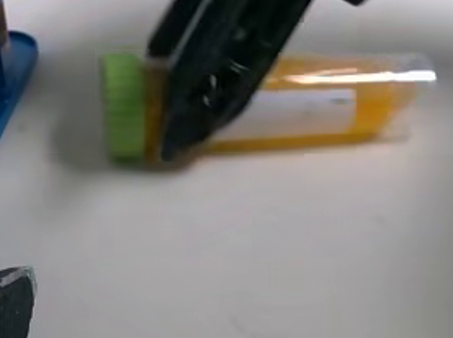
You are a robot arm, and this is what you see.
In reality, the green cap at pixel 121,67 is 14 millimetres wide.
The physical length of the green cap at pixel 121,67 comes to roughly 36 millimetres.
